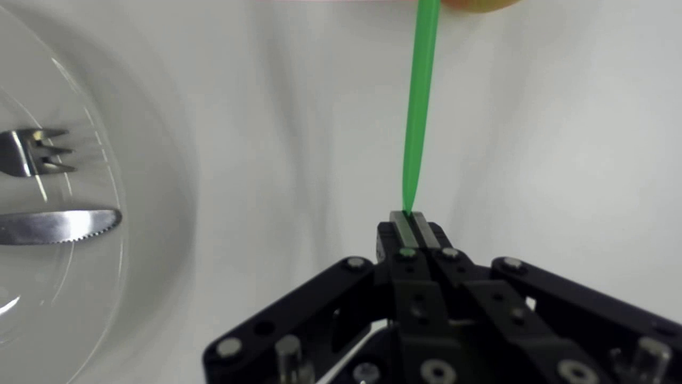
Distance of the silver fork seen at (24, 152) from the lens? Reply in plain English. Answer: It's about 18.9 cm away.
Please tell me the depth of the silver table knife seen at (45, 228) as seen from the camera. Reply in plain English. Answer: I'd estimate 18.5 cm.
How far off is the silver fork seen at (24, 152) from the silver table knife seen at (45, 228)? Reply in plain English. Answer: It's about 4.1 cm.
